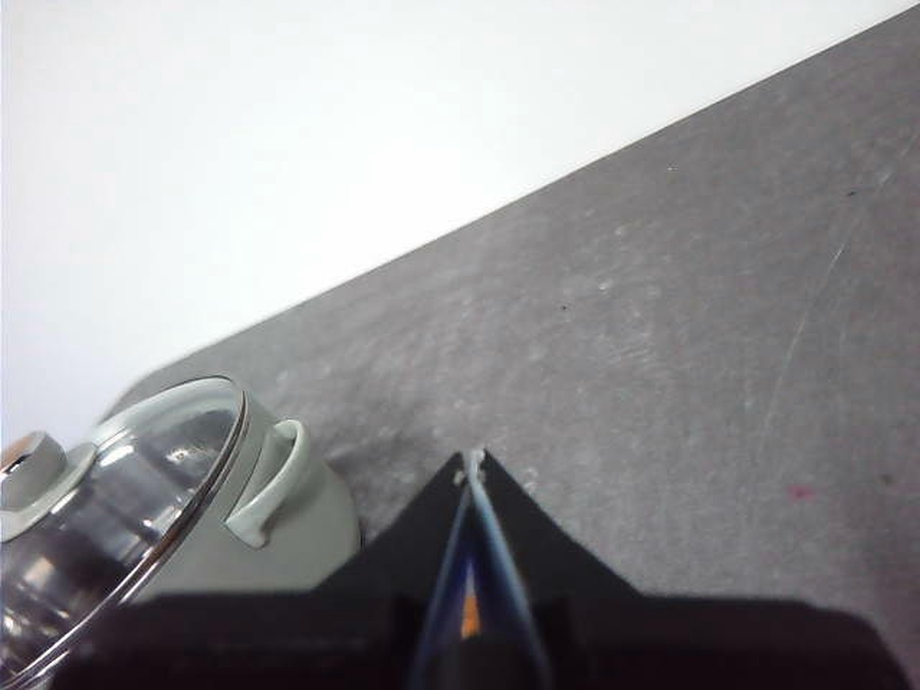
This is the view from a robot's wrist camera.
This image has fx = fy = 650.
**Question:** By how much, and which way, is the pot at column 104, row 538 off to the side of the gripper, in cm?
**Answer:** 24.3 centimetres to the left.

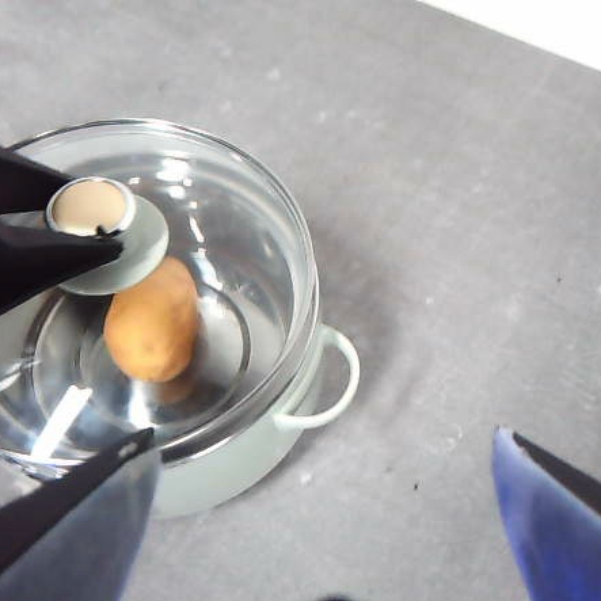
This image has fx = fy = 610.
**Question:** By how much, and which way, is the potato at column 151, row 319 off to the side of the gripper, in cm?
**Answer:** 11.9 centimetres to the left.

